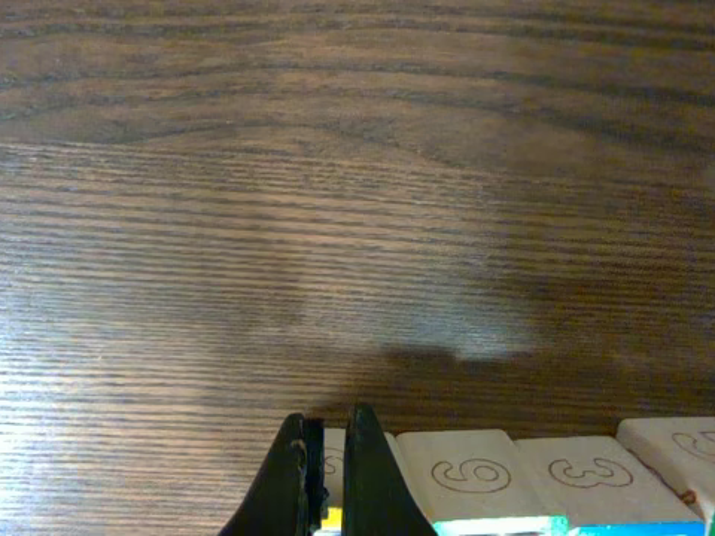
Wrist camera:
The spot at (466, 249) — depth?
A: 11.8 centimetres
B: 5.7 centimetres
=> A
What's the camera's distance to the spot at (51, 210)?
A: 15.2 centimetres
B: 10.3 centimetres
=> B
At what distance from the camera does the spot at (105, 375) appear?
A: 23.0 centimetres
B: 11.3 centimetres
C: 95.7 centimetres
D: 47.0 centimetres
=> B
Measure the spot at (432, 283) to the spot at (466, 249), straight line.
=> 1.1 centimetres
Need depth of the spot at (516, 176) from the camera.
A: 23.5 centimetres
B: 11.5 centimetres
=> B
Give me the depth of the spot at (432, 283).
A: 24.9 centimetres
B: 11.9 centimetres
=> B
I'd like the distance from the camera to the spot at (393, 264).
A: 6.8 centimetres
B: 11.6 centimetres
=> B
